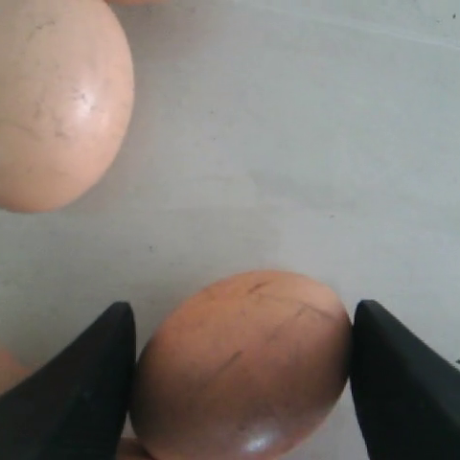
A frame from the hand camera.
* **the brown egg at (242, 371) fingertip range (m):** 0.021
